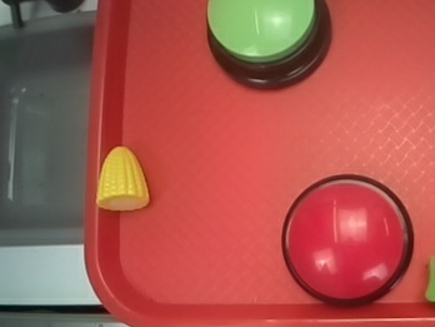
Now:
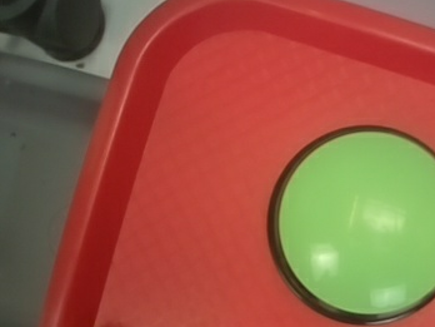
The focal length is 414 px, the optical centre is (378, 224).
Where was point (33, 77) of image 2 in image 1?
[52, 25]
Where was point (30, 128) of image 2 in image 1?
[57, 54]
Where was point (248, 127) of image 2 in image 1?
[185, 4]
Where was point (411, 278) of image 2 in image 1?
[292, 28]
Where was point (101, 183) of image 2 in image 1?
[108, 55]
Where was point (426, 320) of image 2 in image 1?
[327, 78]
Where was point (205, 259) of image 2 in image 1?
[181, 85]
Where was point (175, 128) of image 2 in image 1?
[144, 19]
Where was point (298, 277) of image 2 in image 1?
[228, 49]
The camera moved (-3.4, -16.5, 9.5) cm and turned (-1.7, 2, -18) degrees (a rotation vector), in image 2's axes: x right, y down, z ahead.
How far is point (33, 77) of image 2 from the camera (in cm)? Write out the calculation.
Same point in image 1: (52, 25)
Lens distortion: too large to triangulate
Estimated depth: about 18.7 cm
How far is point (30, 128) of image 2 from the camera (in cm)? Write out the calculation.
Same point in image 1: (57, 54)
Lens distortion: too large to triangulate
Estimated depth: about 18.7 cm
